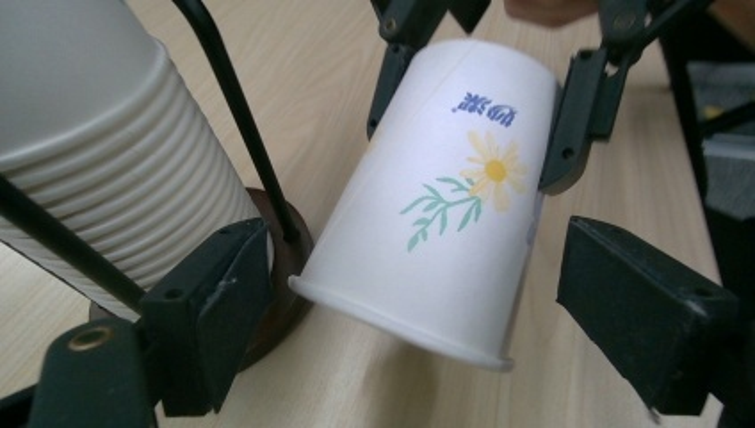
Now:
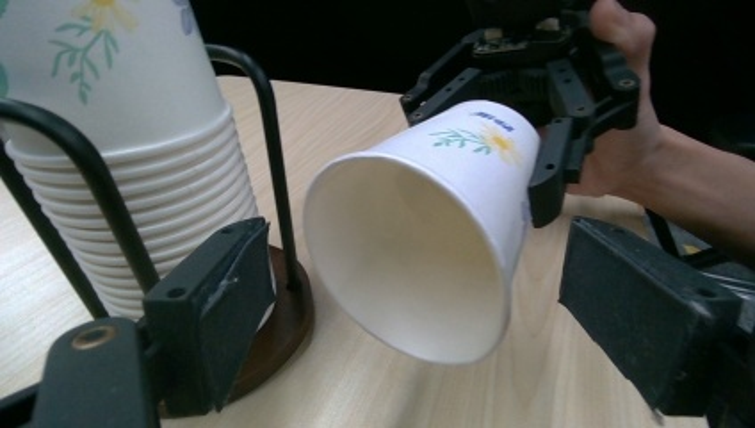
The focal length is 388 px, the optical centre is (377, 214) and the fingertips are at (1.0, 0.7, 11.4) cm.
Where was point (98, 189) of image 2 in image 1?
[8, 210]
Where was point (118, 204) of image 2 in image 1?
[42, 219]
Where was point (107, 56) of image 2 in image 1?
out of view
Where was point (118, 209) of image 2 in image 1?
[44, 225]
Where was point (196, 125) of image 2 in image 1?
[125, 92]
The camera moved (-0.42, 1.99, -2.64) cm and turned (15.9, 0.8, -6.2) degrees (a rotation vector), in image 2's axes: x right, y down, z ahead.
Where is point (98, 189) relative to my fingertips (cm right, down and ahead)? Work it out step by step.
In image 1: (8, 210)
Lens distortion: small
Without the rotation = (8, 210) rotated by (-15.9, -0.8, 6.2) degrees = (-14, 278)
Shift in x = -14 - 98 = -112 px
Pixels from centre = -14 - 377 = -391 px
Depth = (focal length × move right - pixels from centre × move ahead) / shift = (388 × (-0.42) - (-391) × (-2.64)) / (-112) = (-162.96 - 1032.24) / (-112) = -1195.2 / (-112) = 10.7 cm
Right of the camera = (x - centre x) × depth / focal length = (98 - 377) × 10.7 / 388 = -7.7 cm
Down from the camera = (y - centre y) × depth / focal length = (189 - 214) × 10.7 / 388 = -0.7 cm
From the fingertips = (right, down, depth) - fingertips = (-7.7, -0.7, 10.7) - (1.0, 0.7, 11.4) = (-8.7, -1.4, -0.7) cm
If I closed now, would that point be between the fingertips? no
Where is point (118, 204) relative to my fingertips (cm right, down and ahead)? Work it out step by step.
In image 1: (42, 219)
Lens distortion: small
Without the rotation = (42, 219) rotated by (-15.9, -0.8, 6.2) degrees = (18, 291)
Shift in x = 18 - 118 = -100 px
Pixels from centre = 18 - 377 = -359 px
Depth = (focal length × move right - pixels from centre × move ahead) / shift = (388 × (-0.42) - (-359) × (-2.64)) / (-100) = (-162.96 - 947.76) / (-100) = -1110.72 / (-100) = 11.1 cm
Right of the camera = (x - centre x) × depth / focal length = (118 - 377) × 11.1 / 388 = -7.4 cm
Down from the camera = (y - centre y) × depth / focal length = (204 - 214) × 11.1 / 388 = -0.3 cm
From the fingertips = (right, down, depth) - fingertips = (-7.4, -0.3, 11.1) - (1.0, 0.7, 11.4) = (-8.4, -1.0, -0.3) cm
If I closed now, would that point be between the fingertips? no
